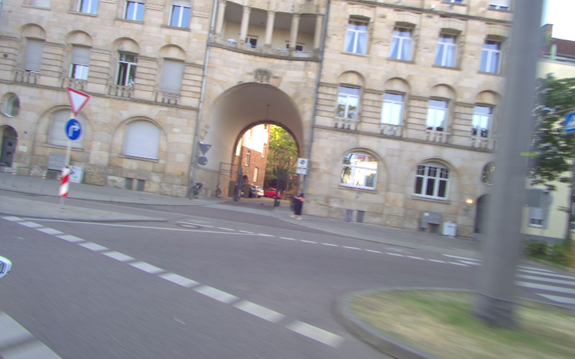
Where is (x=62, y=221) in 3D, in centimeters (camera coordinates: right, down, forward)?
(-513, 74, 670)

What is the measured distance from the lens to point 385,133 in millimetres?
18751

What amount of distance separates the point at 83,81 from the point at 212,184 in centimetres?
1056

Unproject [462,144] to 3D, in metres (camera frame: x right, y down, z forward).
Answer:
(11.01, -2.64, 18.76)

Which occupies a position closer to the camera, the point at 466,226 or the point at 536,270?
the point at 536,270

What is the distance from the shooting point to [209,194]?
23207 millimetres

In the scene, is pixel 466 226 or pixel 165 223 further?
pixel 466 226

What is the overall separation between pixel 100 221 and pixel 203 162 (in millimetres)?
11845

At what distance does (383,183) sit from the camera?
18.9 meters

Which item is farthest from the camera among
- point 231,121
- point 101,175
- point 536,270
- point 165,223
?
point 231,121

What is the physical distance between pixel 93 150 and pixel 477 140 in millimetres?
24182

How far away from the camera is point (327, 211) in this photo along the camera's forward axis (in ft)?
61.0

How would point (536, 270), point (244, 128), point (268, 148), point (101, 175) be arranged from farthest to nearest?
point (268, 148) > point (244, 128) > point (101, 175) > point (536, 270)

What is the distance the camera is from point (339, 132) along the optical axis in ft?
61.2

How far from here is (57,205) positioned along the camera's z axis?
8840 mm

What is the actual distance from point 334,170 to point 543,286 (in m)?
12.2

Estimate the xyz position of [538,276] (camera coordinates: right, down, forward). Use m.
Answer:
(7.84, 2.69, 9.28)

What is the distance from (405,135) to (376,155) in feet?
6.97

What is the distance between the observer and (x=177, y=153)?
60.8ft

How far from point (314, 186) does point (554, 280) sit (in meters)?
11.9

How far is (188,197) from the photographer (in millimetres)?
18666

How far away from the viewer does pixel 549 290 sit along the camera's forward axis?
755 centimetres

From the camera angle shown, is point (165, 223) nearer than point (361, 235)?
Yes
